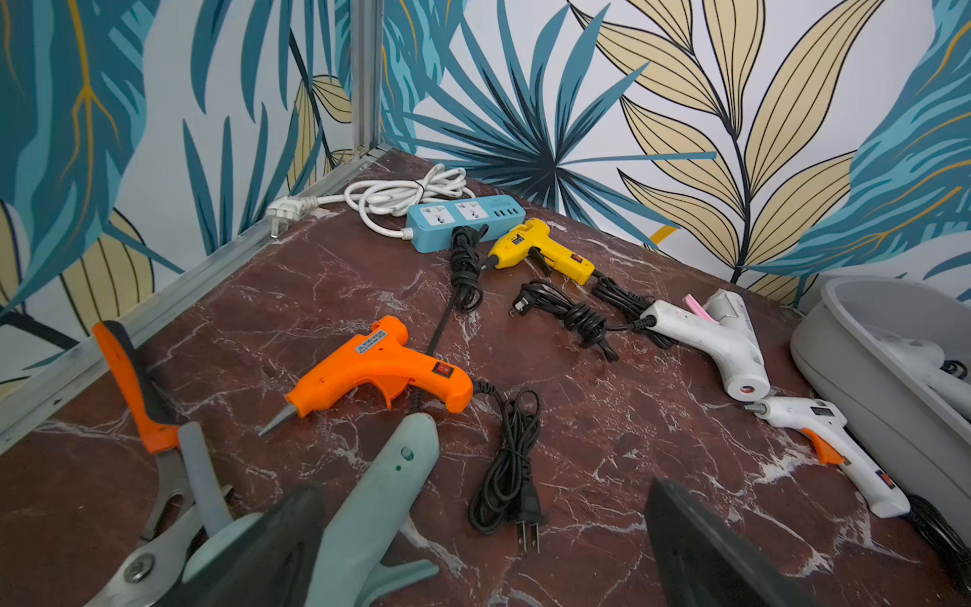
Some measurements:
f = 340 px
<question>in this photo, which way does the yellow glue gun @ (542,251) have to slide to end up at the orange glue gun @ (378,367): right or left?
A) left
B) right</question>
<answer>A</answer>
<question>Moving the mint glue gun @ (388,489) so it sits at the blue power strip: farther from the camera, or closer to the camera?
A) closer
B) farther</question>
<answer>B</answer>
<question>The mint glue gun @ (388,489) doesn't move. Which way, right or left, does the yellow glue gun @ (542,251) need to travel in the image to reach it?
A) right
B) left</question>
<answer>B</answer>
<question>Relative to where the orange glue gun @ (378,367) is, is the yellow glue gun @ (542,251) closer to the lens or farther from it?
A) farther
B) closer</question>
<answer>A</answer>
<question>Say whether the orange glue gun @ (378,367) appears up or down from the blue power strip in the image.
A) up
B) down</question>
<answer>B</answer>
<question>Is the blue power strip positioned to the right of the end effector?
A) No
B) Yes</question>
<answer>A</answer>
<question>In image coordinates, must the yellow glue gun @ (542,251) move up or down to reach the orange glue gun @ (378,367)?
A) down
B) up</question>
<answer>A</answer>
